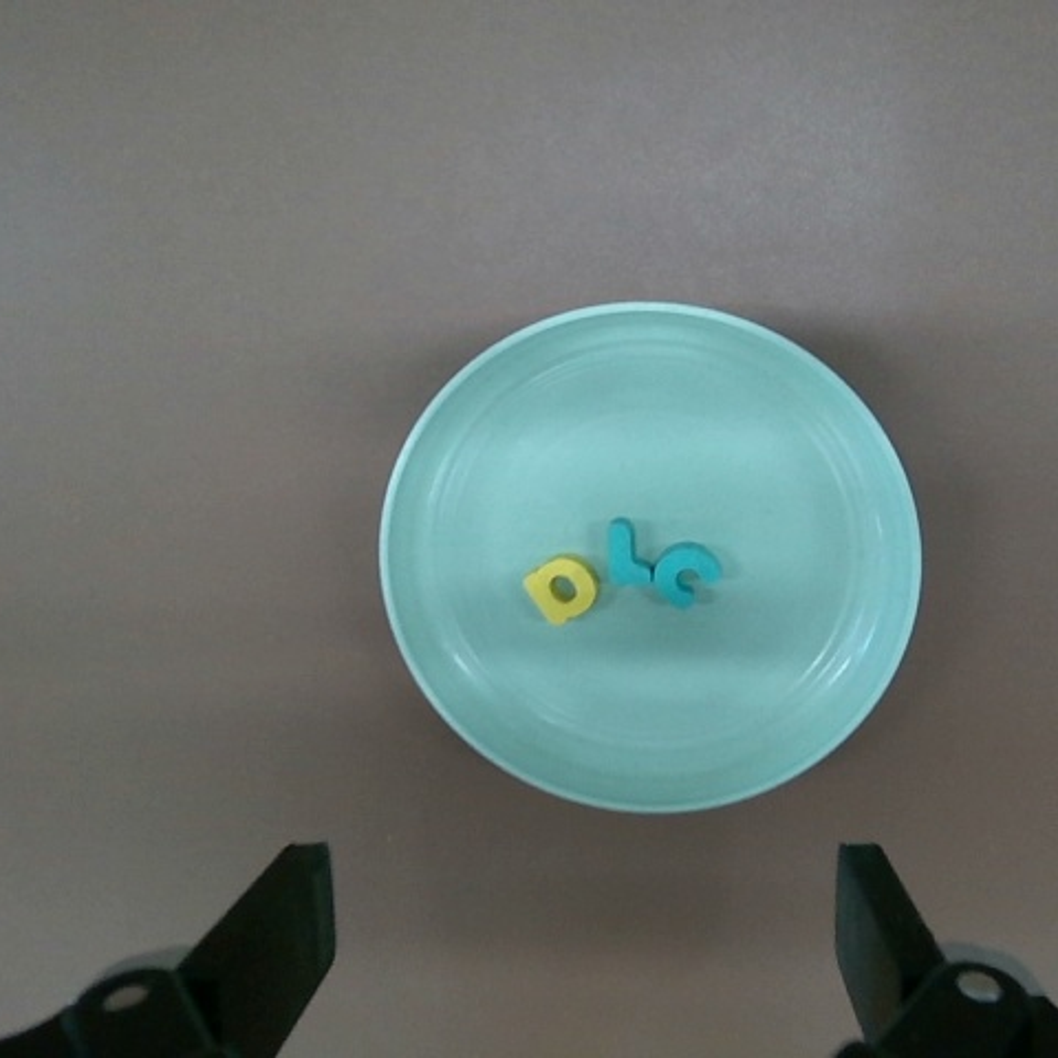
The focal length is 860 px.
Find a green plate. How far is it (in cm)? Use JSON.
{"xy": [657, 397], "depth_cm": 31.3}
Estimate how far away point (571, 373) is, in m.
0.308
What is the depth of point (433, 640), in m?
0.332
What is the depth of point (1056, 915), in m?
0.376
